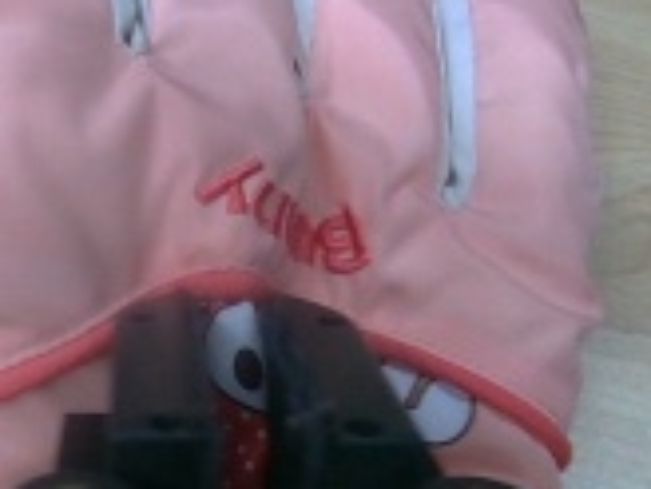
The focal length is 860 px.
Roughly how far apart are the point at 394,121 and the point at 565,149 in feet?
0.068

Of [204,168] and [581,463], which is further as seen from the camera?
[581,463]

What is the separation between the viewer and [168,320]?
91mm

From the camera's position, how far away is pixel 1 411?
0.085 metres

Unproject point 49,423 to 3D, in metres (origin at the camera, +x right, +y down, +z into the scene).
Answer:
(-0.029, 0.019, 0.086)

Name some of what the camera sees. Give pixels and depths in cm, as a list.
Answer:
- pink glove [196, 113]: 10.1 cm

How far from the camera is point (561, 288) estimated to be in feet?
0.355

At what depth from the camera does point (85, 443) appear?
0.265 feet

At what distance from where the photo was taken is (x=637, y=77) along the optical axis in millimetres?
162

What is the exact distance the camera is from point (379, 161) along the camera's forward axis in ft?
0.358

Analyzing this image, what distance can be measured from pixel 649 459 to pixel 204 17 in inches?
3.35

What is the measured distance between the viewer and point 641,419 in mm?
132

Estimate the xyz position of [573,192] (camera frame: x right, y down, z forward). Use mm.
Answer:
(29, -6, 113)

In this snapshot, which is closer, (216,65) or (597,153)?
(216,65)

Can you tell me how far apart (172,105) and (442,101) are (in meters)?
0.035

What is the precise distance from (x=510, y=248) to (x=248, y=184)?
32 mm

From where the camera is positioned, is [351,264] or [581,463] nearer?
[351,264]

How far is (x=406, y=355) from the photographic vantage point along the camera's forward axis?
0.099 metres
